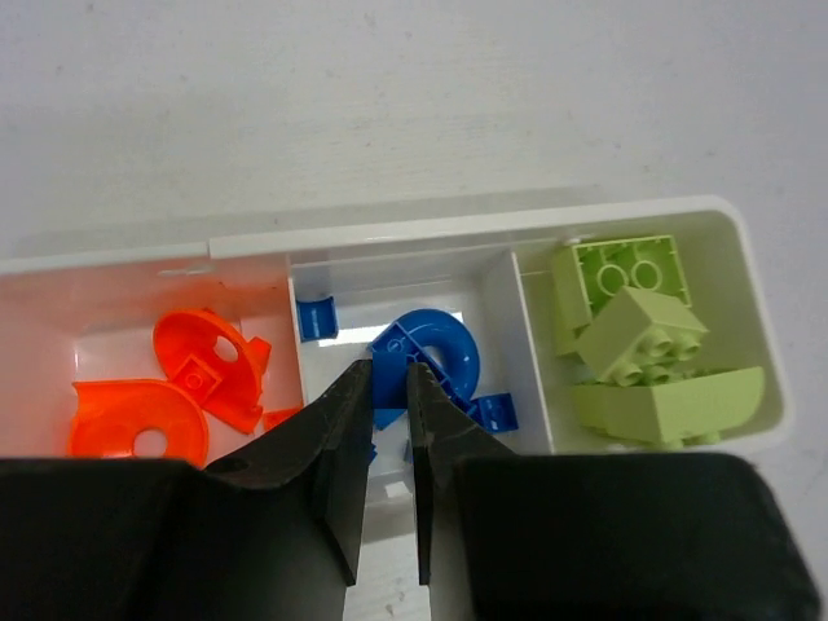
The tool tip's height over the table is 2.9 inches.
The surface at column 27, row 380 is 1.2 inches above the table.
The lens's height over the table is 8.7 inches.
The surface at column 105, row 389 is 0.8 inches above the table.
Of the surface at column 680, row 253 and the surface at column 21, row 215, the surface at column 680, row 253 is higher.
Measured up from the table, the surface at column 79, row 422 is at 0.8 inches.
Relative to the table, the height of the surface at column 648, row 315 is 2.9 inches.
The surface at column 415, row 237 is 2.4 inches above the table.
